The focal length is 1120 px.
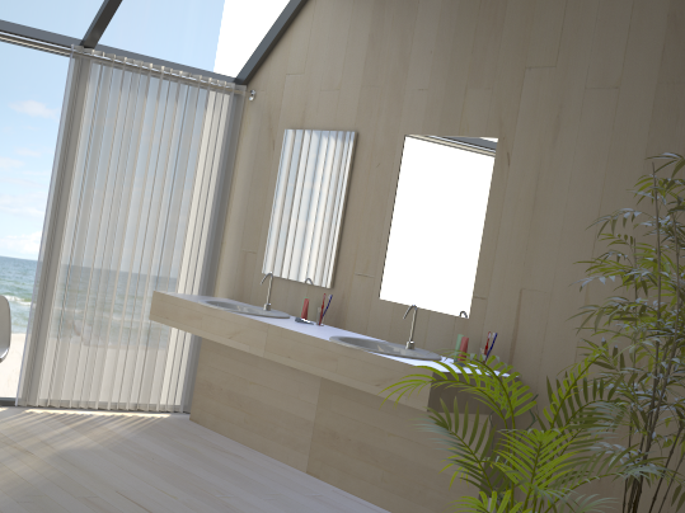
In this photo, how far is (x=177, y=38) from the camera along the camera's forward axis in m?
16.8

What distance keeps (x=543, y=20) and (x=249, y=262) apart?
2.45 metres

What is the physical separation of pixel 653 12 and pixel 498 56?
0.85m

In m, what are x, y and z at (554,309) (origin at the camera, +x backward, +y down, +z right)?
(-5.01, 0.23, 0.92)

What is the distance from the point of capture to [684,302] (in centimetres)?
413

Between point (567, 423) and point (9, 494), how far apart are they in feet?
7.68

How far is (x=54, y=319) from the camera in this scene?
6.38 meters

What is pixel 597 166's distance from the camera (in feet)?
16.1

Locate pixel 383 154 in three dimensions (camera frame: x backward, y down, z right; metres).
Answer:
(-6.00, -0.54, 0.21)

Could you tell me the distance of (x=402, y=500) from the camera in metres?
5.41

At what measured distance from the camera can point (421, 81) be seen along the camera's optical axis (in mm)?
5835

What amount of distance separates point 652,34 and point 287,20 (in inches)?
102

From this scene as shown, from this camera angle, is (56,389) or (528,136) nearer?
(528,136)

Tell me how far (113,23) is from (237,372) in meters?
11.1

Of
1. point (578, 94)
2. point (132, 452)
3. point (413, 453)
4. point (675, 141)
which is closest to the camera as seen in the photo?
point (675, 141)

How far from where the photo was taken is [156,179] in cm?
670

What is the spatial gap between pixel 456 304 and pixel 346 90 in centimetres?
152

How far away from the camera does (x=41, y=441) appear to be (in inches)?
222

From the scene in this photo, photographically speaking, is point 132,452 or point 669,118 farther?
point 132,452

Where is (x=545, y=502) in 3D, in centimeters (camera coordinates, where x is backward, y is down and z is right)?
(-493, 105, 87)

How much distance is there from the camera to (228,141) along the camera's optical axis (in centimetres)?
697

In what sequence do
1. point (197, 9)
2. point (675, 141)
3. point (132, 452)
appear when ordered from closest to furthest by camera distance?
point (675, 141) → point (132, 452) → point (197, 9)

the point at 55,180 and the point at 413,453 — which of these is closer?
the point at 413,453
